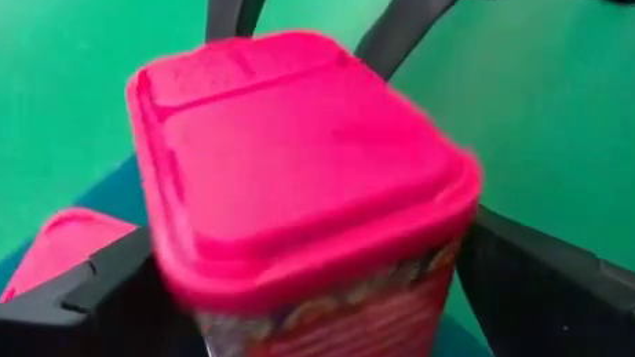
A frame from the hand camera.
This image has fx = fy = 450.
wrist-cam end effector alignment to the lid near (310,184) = left by 0.6 cm, then up by 2.7 cm
